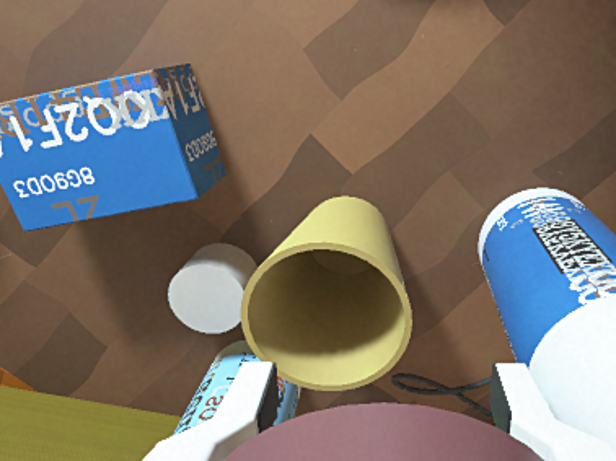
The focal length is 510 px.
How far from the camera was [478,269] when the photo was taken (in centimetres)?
29.6

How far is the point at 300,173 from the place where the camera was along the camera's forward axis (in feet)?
0.960

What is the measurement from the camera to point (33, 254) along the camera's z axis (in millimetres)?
341

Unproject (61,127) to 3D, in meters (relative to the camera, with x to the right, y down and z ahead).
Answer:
(-0.111, -0.047, 0.257)

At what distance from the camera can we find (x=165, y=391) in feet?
1.200

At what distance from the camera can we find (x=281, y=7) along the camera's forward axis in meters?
0.262

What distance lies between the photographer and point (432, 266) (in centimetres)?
30.0

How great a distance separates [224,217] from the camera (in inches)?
12.23

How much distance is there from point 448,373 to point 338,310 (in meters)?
0.104

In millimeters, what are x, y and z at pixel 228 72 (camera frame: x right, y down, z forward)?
(-39, -83, 279)

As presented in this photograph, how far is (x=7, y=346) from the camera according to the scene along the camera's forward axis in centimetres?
37.1
